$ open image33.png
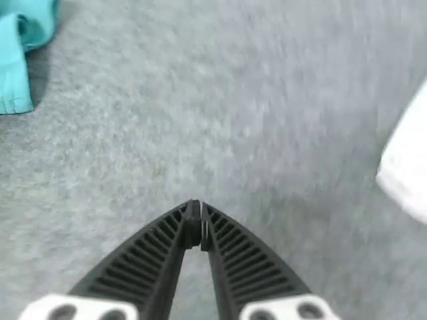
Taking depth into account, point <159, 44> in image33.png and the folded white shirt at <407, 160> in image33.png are twenty-two centimetres apart.
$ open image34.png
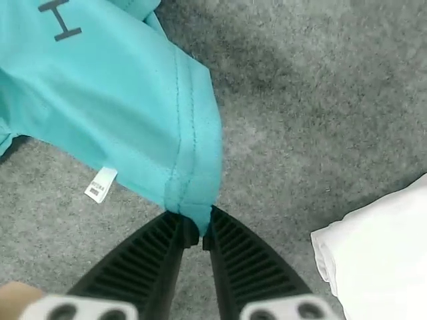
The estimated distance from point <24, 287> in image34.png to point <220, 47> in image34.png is twenty-six centimetres.
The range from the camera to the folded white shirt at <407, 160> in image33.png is twenty centimetres.
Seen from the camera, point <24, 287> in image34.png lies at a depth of twenty-six centimetres.
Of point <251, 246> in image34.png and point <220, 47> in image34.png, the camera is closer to point <251, 246> in image34.png.
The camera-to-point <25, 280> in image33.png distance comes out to twenty centimetres.
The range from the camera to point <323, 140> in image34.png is twenty-six centimetres.
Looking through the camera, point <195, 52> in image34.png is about twenty-three centimetres away.
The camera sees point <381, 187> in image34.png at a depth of twenty-seven centimetres.
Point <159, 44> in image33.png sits twenty-seven centimetres from the camera.
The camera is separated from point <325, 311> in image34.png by seven centimetres.
